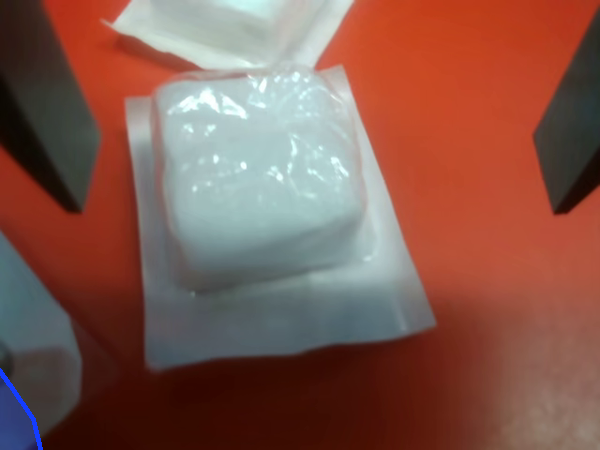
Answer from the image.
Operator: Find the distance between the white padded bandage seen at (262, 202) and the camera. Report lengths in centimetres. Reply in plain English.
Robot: The distance from the camera to the white padded bandage seen at (262, 202) is 13.4cm.
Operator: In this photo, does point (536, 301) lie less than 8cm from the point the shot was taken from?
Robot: no
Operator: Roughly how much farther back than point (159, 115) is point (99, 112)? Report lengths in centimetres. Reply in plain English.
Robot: The additional distance from the camera to point (99, 112), beyond point (159, 115), is 3.7cm.
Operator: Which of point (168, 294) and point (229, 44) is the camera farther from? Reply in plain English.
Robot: Of the two, point (168, 294) and point (229, 44), the farther is point (229, 44).
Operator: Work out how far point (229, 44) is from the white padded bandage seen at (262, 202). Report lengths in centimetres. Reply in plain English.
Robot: Taking depth into account, point (229, 44) and the white padded bandage seen at (262, 202) are 7.7cm apart.
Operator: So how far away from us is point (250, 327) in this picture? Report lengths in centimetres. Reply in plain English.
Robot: From the viewpoint of this photo, point (250, 327) is 14.1cm away.
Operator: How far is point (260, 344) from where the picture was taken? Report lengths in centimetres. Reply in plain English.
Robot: Relative to the camera, point (260, 344) sits at a depth of 13.9cm.
